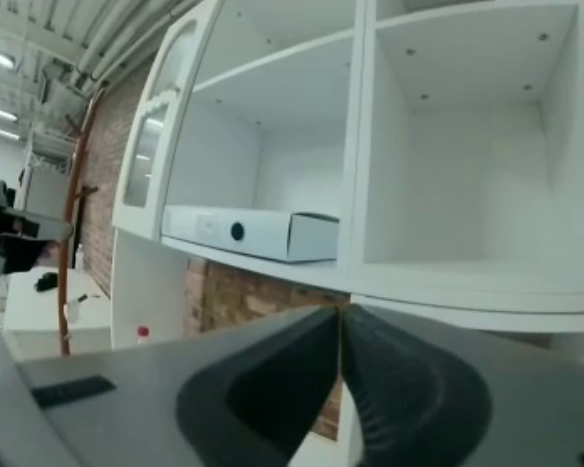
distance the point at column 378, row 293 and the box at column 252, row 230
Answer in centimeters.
It's about 17.6 centimeters.
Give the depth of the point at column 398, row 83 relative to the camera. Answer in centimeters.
The depth is 33.6 centimeters.
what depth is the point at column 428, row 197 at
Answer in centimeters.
Estimated at 42.3 centimeters.
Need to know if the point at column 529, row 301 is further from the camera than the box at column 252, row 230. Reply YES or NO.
NO
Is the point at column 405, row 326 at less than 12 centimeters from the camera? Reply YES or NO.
YES
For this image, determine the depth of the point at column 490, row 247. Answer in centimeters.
The point at column 490, row 247 sits about 35.7 centimeters away.
